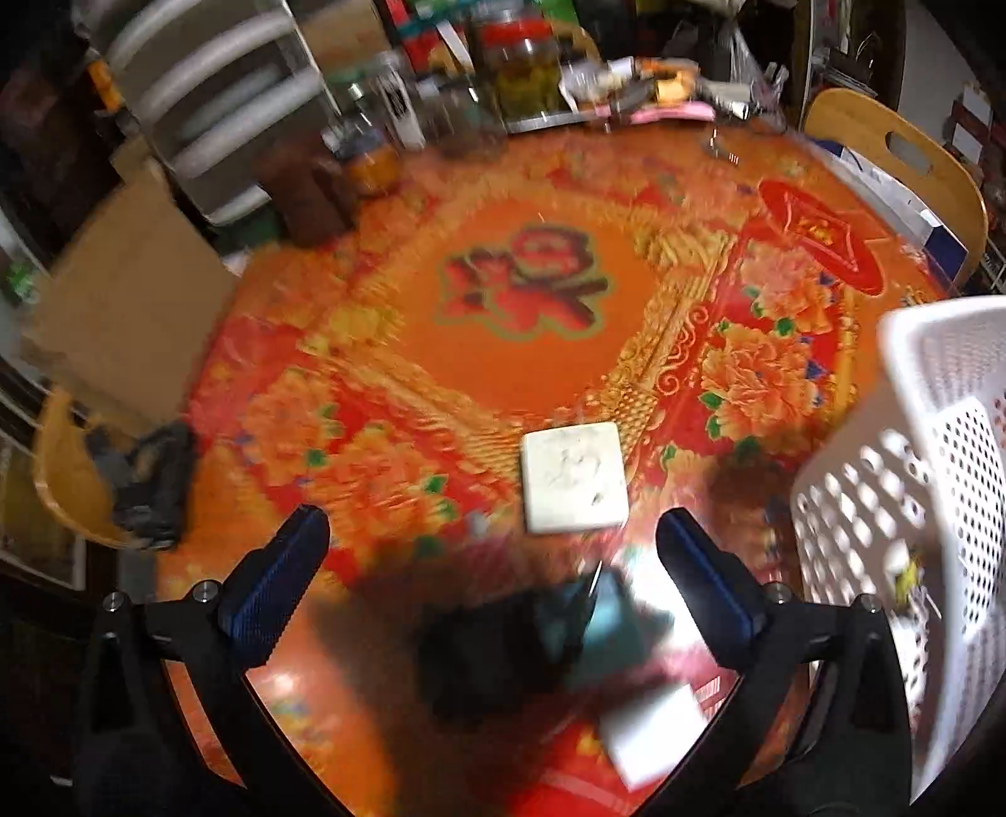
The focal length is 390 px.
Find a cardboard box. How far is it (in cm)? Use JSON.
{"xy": [173, 296], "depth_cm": 28.2}
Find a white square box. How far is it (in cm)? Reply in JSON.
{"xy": [574, 472], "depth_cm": 18.5}
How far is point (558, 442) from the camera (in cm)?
19.4
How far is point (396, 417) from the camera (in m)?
0.252
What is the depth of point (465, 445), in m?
0.232
